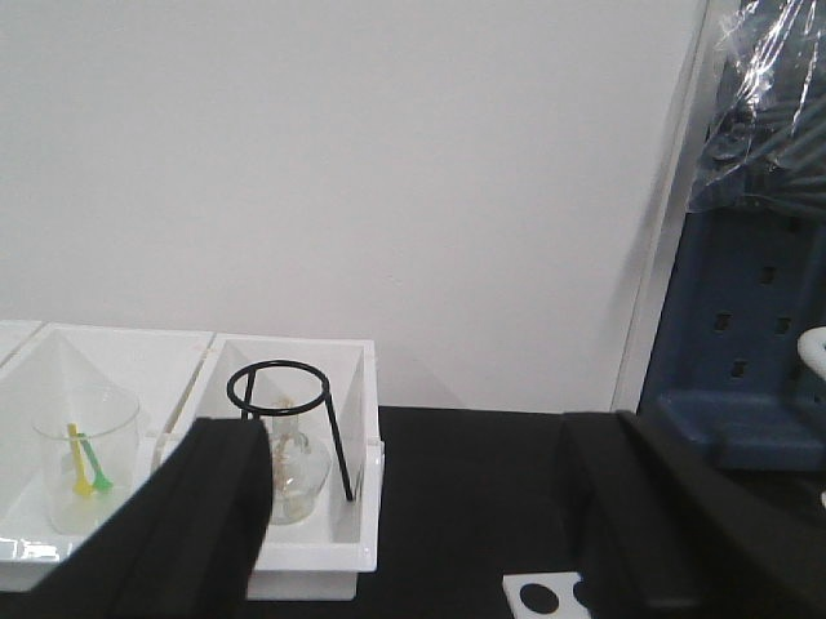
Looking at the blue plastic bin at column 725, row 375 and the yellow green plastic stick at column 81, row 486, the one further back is the blue plastic bin.
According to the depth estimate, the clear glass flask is 0.546 meters from the camera.
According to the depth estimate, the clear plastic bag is 0.570 meters from the camera.
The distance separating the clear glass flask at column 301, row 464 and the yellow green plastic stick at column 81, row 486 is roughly 0.180 meters.
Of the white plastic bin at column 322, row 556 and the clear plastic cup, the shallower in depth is the white plastic bin.
